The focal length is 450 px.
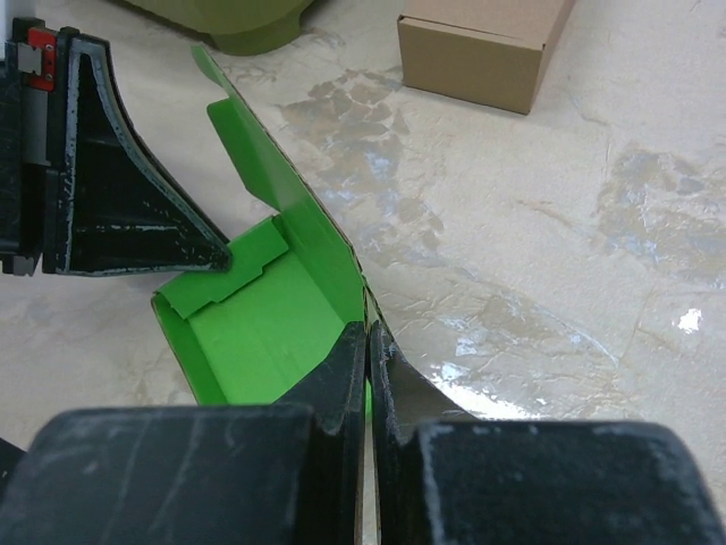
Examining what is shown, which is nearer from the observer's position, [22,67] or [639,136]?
[22,67]

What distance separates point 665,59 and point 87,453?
0.39 m

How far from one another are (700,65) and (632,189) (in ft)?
0.38

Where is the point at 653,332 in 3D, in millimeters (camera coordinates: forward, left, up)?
(228, -146, -27)

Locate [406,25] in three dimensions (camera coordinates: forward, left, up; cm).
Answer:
(27.4, -2.1, 15.7)

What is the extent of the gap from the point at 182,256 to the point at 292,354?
77 mm

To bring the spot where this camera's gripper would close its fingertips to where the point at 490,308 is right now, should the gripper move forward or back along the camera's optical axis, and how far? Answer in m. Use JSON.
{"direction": "forward", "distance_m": 0.095}

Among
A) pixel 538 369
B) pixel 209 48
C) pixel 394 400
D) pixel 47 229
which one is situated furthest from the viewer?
pixel 209 48

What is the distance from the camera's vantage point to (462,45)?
27.0cm

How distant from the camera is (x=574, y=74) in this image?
30.6 cm

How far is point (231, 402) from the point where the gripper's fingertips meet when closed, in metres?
0.12

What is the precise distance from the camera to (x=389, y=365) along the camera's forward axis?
104mm

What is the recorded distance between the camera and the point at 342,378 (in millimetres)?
95

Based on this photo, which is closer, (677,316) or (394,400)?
(394,400)

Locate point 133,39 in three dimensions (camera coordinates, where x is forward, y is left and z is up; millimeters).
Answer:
(387, 209, 211)

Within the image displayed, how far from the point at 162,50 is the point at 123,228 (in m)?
0.25

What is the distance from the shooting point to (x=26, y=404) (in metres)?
0.26

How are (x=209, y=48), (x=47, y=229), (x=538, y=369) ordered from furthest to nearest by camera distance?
(x=209, y=48) > (x=538, y=369) > (x=47, y=229)

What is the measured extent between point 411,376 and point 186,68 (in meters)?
0.36

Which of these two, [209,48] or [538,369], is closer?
[538,369]

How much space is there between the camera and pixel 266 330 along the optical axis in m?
0.25

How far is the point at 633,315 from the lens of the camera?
233 mm

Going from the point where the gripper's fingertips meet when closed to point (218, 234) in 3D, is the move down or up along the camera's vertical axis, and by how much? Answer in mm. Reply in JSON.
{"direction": "up", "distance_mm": 43}

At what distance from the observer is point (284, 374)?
237 mm

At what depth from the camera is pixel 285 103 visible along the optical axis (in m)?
0.33

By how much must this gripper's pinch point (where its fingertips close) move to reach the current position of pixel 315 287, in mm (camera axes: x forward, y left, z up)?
(106, 31, 13)

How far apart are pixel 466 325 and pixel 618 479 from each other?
0.21m
